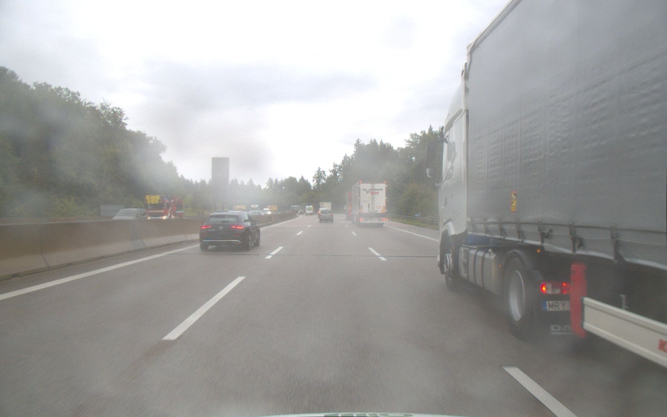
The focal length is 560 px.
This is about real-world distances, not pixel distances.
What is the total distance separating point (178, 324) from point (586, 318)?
196 inches

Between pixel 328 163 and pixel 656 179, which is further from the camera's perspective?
pixel 328 163

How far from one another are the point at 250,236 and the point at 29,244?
24.9 feet

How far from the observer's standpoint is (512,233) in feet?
22.4

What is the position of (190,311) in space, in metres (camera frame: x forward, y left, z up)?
(8.38, 2.22, -1.51)

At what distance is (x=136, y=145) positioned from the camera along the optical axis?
62687 millimetres

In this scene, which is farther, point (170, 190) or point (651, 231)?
point (170, 190)

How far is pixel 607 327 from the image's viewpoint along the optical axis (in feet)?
16.8

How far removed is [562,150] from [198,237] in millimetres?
14597

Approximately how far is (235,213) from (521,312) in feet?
45.8

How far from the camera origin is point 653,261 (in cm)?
392

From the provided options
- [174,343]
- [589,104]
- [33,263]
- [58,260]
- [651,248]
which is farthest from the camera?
[58,260]

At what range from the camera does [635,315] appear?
17.1 feet

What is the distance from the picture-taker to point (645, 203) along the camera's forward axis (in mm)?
4102

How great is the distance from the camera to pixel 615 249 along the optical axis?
4462 mm

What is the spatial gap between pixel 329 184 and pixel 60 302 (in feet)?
137

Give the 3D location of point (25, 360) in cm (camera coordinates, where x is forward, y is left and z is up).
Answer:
(555, 310, -146)

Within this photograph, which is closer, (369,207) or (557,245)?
(557,245)

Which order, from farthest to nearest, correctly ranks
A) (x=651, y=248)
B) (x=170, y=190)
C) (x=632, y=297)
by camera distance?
(x=170, y=190) → (x=632, y=297) → (x=651, y=248)

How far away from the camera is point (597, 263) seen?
4902mm

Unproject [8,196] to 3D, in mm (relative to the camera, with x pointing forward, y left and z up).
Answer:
(59239, 34867, 898)

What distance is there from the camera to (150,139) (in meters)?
63.1

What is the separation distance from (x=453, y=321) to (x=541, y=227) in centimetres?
252
